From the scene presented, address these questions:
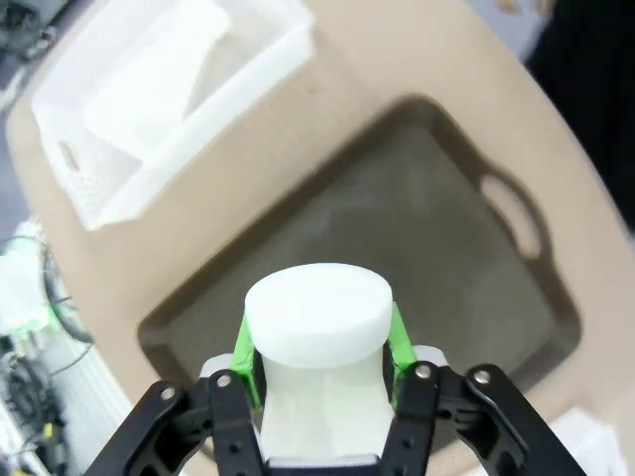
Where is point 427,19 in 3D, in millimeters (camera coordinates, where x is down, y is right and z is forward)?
(-227, 109, 298)

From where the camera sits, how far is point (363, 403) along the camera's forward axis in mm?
119

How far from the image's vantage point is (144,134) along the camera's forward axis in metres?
0.360

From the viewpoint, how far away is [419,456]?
0.234 feet

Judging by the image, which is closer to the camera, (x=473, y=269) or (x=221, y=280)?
(x=473, y=269)

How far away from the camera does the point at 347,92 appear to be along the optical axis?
319 millimetres

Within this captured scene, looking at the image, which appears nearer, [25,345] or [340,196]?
[340,196]

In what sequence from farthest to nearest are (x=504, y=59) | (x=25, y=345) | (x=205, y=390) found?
(x=25, y=345) → (x=504, y=59) → (x=205, y=390)

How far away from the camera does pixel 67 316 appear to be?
1.841 feet

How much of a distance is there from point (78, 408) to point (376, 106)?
30.76 inches

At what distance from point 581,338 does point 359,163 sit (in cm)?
29.1

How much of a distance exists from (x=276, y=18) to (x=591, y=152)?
0.379 metres

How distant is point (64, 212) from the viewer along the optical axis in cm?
39.3

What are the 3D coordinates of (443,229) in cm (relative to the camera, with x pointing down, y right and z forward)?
(-1.5, 11.2, 30.9)

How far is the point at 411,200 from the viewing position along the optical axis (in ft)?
1.028

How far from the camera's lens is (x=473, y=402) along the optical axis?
0.091m

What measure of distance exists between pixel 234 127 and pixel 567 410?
466 mm

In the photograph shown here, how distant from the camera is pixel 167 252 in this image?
0.364 m

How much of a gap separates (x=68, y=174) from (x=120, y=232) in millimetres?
95

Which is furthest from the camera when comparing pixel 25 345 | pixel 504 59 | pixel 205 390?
pixel 25 345

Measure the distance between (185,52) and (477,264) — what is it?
379mm

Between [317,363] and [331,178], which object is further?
[331,178]

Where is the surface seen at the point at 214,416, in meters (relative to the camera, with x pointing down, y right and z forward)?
(0.046, -0.028, 0.088)
